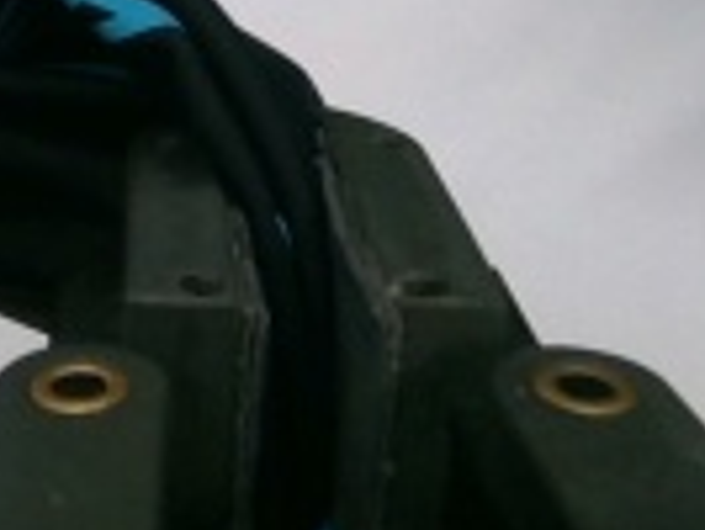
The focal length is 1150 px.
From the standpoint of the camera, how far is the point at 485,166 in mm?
492

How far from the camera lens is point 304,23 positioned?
1.692 feet

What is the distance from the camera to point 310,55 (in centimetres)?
50.8

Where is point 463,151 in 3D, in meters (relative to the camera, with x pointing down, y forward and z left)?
(-0.048, 0.493, -0.045)

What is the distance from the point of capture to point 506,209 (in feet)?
1.58

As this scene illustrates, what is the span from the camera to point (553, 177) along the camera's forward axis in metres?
0.49

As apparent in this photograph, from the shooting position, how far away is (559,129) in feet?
1.66

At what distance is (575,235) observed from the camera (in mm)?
480

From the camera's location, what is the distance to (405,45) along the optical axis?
20.36 inches

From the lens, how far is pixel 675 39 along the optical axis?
0.54 meters
